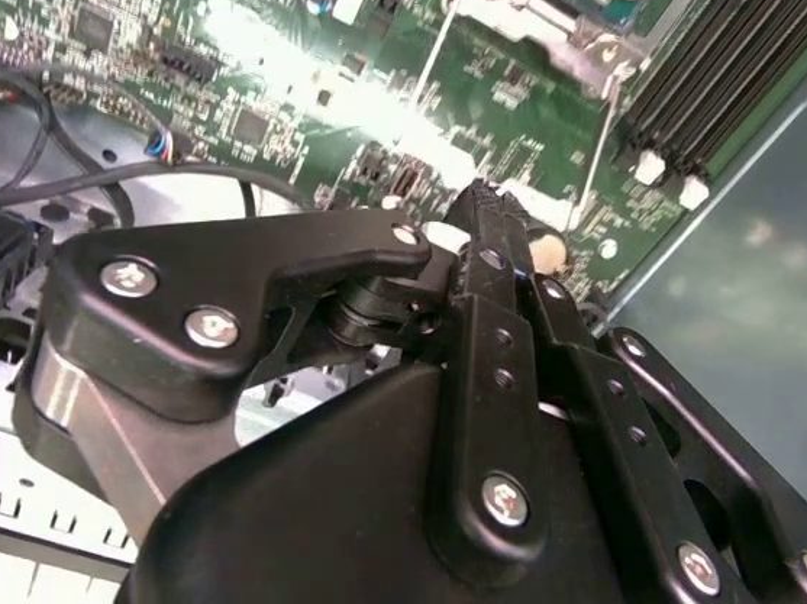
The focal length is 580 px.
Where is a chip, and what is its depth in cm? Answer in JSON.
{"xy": [93, 28], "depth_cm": 19.1}
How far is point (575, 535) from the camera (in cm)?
7.1
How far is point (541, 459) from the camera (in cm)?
7.1
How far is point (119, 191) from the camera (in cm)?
21.3
